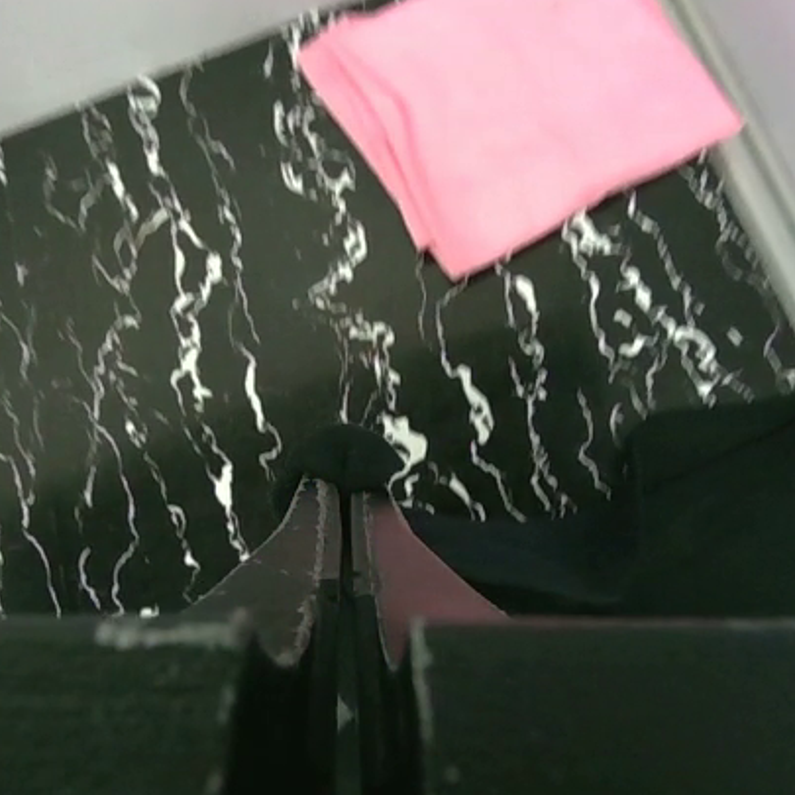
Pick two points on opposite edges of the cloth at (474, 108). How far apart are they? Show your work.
Real span ~ 22.8 cm
Opposite edges: (372, 164), (661, 9)
Apparent span = sqrt((661 - 372)**2 + (164 - 9)**2) = 328 px
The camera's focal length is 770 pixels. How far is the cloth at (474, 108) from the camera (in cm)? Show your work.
Distance = focal length * real span / apparent span = 770 * 22.8 / 328 = 53.5 cm
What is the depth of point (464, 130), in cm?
54.2
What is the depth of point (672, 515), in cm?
46.2
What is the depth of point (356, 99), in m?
0.57
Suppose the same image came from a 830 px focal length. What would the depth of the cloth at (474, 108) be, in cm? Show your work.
Distance = focal length * real span / apparent span = 830 * 22.8 / 328 = 57.7 cm
